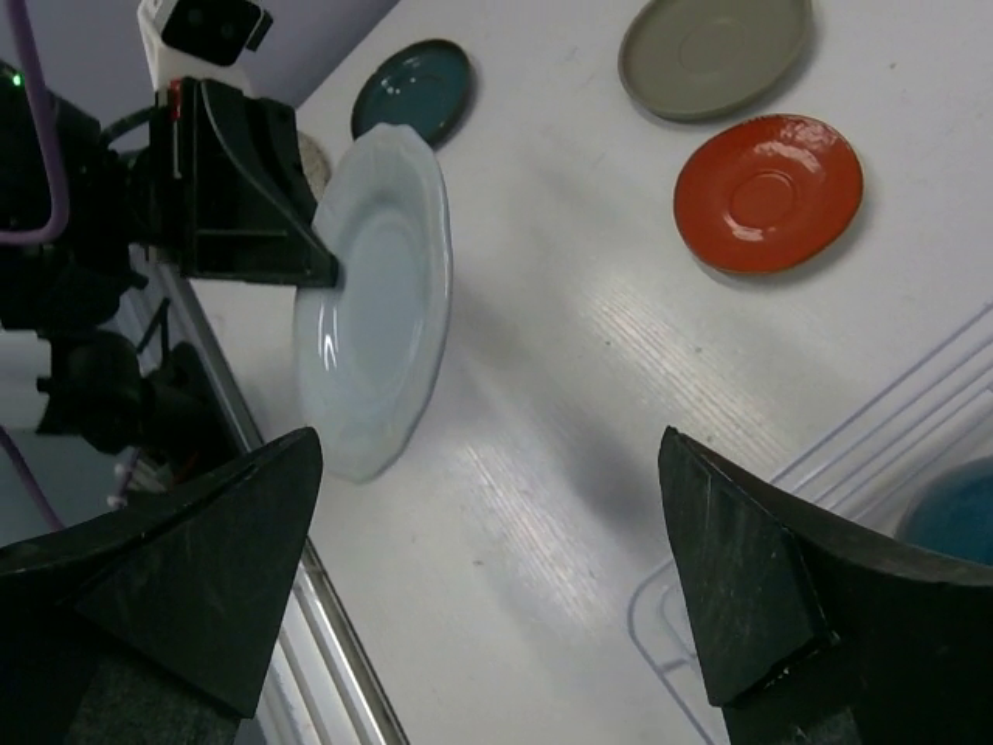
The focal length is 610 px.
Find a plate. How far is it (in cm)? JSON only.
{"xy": [370, 334], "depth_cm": 27.5}
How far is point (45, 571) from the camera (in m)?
0.065
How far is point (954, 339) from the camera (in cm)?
34.5
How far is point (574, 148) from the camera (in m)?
0.509
